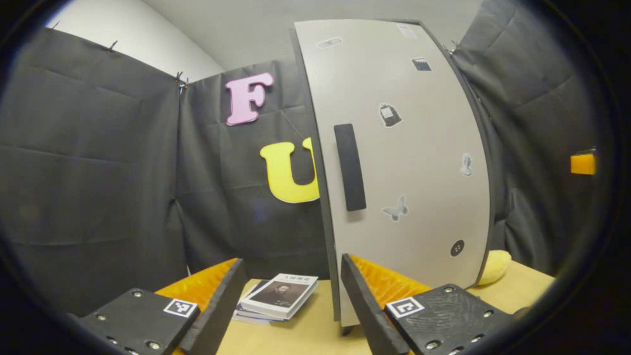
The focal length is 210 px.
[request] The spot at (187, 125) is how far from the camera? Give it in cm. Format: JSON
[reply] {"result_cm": 93}
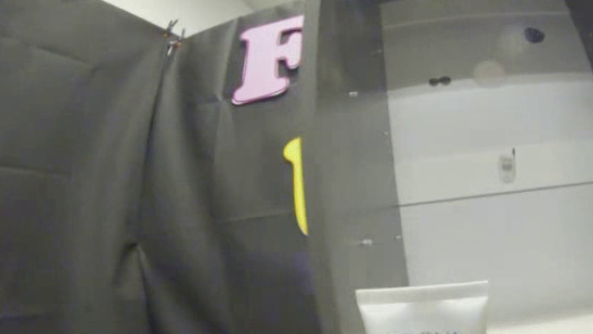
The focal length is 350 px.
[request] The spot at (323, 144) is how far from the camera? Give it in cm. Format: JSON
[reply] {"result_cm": 27}
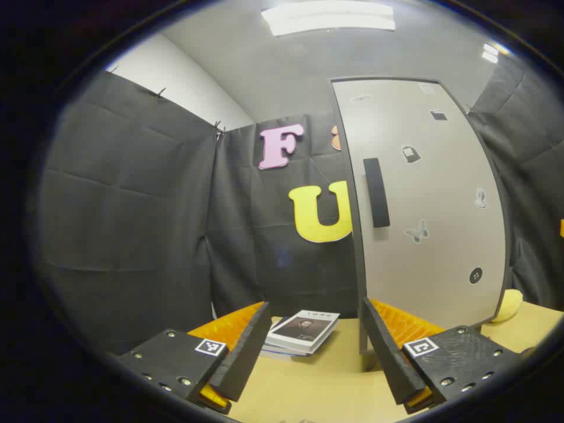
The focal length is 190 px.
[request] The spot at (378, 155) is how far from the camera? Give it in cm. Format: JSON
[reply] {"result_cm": 33}
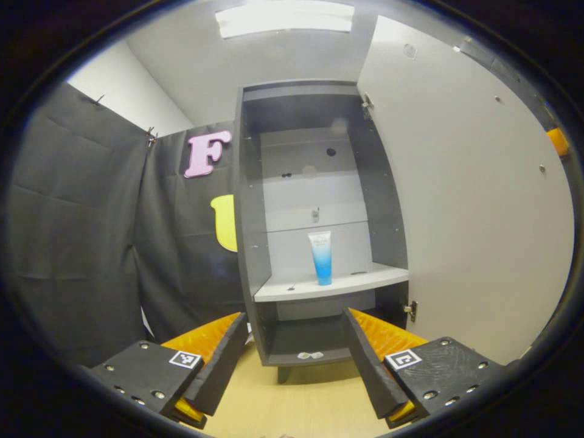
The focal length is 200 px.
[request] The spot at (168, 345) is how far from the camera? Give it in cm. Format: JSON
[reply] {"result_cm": 7}
